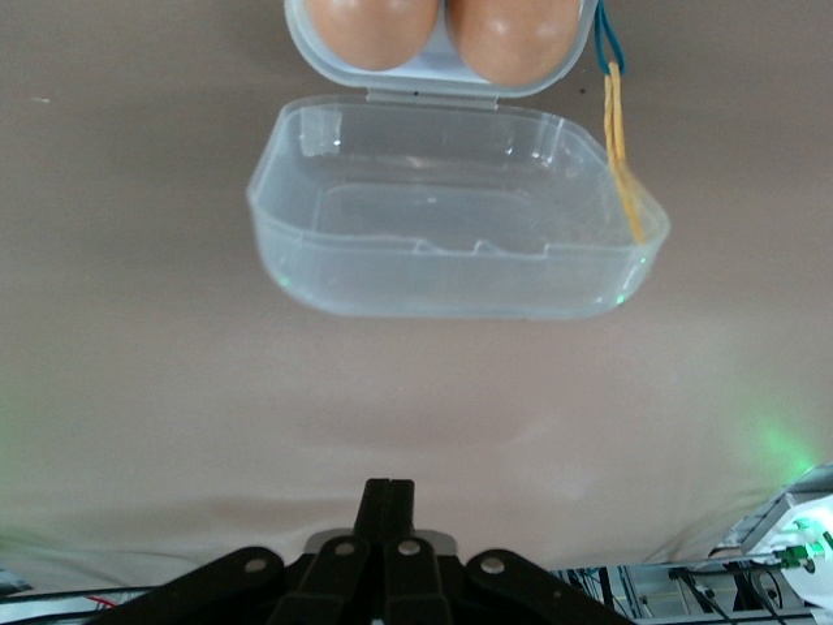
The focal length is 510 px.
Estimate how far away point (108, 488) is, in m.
0.42
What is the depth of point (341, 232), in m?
0.16
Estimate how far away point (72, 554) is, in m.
0.51
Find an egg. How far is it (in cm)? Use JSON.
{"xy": [513, 42], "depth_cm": 15.4}
